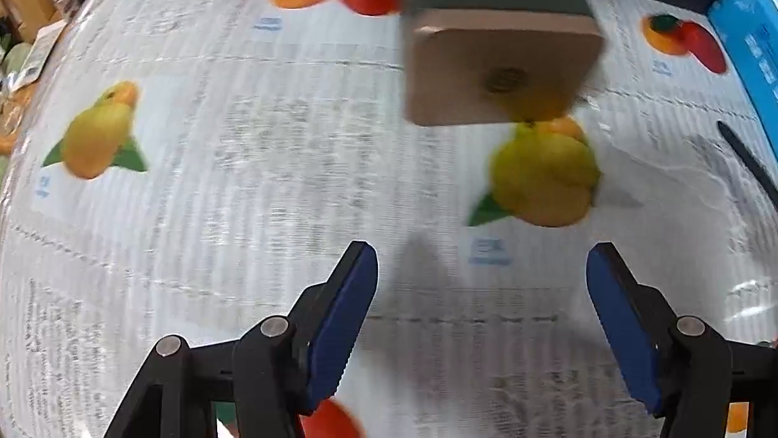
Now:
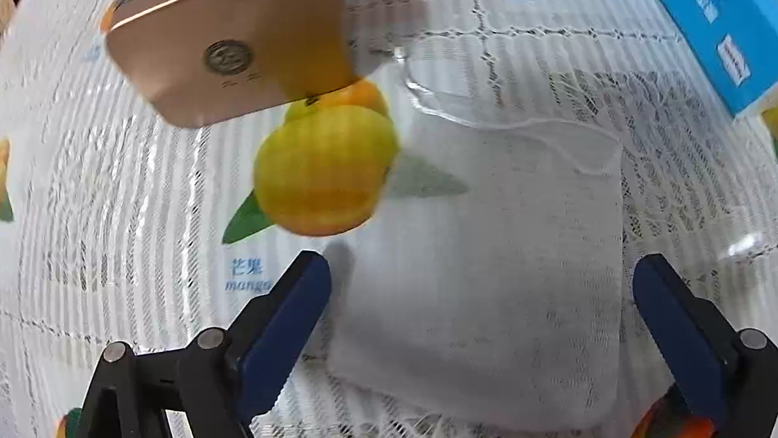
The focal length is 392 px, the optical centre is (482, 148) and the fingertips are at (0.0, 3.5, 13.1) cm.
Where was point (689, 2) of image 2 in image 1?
[768, 93]
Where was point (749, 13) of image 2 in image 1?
out of view
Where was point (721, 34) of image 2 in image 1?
out of view
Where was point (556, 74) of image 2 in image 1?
[686, 135]
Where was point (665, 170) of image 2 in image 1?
[748, 212]
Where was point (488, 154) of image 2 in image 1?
[651, 185]
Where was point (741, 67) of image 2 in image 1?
out of view
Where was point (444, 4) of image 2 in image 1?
[614, 68]
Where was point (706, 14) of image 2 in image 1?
out of view
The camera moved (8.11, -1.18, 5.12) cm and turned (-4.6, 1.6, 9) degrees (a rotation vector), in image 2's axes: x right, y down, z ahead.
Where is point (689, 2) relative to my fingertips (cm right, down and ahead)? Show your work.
Same point in image 1: (768, 93)
Lens distortion: too large to triangulate
Depth ≈ 17.5 cm
Right of the camera ≈ 10.9 cm
Down from the camera ≈ -7.7 cm
Offset = (right, down, depth) - fingertips = (10.9, -7.7, 17.5) - (0.0, 3.5, 13.1) = (10.9, -11.2, 4.4) cm
Between the fingers? no
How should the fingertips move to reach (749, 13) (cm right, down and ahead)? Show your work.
Same point in image 1: out of view, so can't triangulate
Depth ≈ 13.9 cm
Right of the camera ≈ 12.1 cm
Down from the camera ≈ -6.1 cm
Offset = (right, down, depth) - fingertips = (12.1, -6.1, 13.9) - (0.0, 3.5, 13.1) = (12.1, -9.6, 0.8) cm
Between the fingers? no
